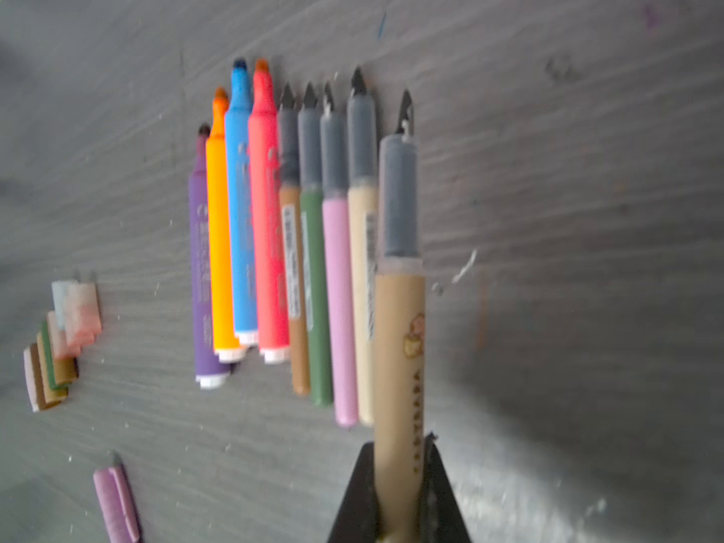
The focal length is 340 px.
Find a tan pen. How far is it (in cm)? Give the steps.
Pixel: (400, 283)
Opposite edges: (375, 327), (424, 328)
Apparent size = √((424 − 375)² + (328 − 327)²) = 49 px
Physical size ≈ 1.3 cm
Depth = focal length × physical size ÷ apparent size = 340 × 1.3 ÷ 49 = 9.0 cm
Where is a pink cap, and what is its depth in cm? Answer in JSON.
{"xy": [110, 478], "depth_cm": 23.4}
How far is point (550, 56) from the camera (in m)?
0.099
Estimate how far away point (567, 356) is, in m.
0.098
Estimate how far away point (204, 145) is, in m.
0.169
